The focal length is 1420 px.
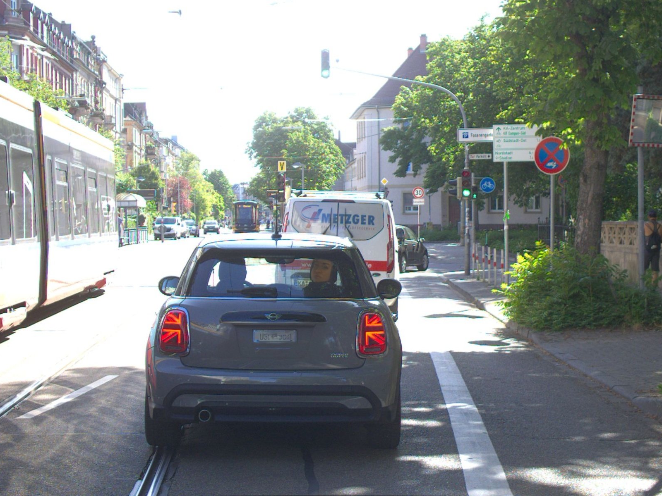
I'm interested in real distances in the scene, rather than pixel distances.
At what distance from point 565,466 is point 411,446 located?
110 centimetres

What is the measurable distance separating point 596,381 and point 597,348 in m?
3.51

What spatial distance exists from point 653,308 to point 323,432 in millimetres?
10728

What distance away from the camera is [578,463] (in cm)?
941

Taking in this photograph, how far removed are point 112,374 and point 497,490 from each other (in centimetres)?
666

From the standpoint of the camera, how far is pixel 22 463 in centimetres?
885

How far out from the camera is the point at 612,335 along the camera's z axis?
19268mm

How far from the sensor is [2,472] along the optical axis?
8621 mm

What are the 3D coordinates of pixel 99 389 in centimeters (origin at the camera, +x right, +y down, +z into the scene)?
(-211, 128, 1289)

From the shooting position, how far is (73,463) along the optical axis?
8.94 m

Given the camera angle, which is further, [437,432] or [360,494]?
[437,432]

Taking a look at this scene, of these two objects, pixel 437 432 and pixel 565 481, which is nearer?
pixel 565 481

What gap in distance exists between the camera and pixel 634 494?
27.7 feet

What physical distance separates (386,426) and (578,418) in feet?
10.6

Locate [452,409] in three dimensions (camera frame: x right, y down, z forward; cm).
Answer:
(102, 135, 1197)

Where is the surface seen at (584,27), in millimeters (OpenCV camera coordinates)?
(3566, -3077, 19950)

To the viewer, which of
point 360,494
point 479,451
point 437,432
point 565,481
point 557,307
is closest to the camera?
point 360,494

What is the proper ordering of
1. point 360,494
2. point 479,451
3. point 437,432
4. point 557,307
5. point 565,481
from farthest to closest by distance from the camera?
point 557,307 → point 437,432 → point 479,451 → point 565,481 → point 360,494

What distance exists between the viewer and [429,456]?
366 inches

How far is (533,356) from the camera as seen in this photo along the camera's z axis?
1728cm

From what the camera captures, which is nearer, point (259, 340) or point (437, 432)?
point (259, 340)

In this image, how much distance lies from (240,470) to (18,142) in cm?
1009

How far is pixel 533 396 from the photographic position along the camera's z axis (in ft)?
42.9
